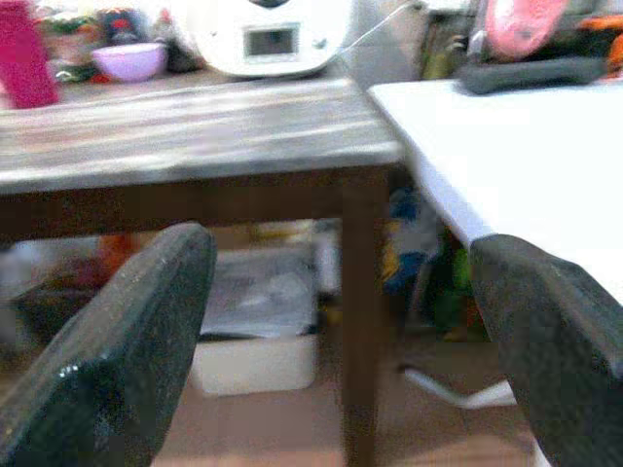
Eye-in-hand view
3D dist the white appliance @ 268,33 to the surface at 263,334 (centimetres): 60.6
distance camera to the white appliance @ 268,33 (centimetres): 74.2
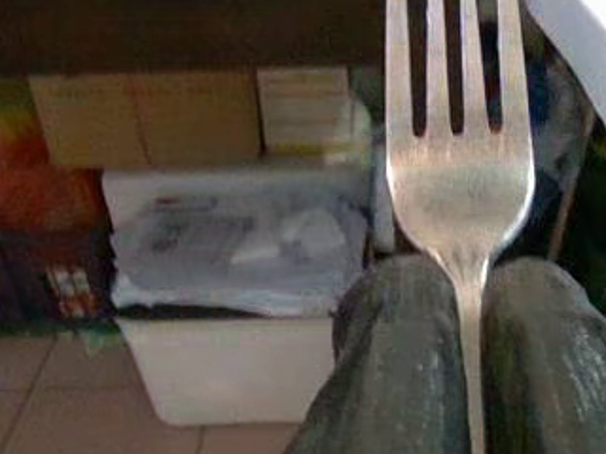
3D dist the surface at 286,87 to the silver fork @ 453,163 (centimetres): 98.6
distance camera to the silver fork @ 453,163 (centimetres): 11.6
